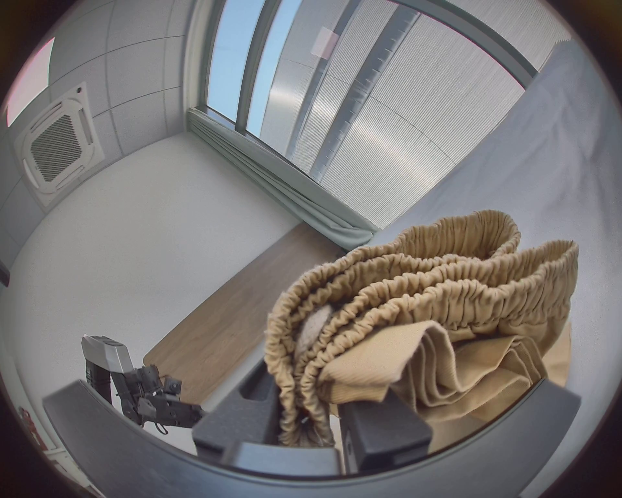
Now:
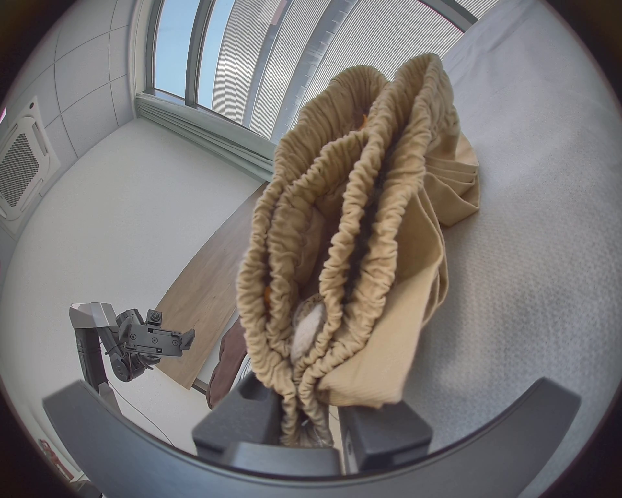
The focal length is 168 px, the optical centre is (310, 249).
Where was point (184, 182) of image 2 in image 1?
[223, 208]
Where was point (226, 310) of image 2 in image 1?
[242, 349]
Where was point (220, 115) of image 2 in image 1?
[267, 146]
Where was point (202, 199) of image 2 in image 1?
[238, 229]
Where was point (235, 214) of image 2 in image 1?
[268, 252]
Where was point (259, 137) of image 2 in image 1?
[302, 174]
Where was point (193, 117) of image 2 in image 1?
[241, 145]
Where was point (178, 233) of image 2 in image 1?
[208, 260]
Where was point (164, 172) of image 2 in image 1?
[205, 193]
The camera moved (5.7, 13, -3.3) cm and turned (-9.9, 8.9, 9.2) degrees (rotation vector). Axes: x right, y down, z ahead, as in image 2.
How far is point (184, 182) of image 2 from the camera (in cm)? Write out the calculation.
Same point in image 1: (223, 208)
Lens distortion: too large to triangulate
Estimated depth ≈ 110.3 cm
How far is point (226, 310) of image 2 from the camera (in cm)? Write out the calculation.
Same point in image 1: (242, 349)
Lens distortion: too large to triangulate
Estimated depth ≈ 84.7 cm
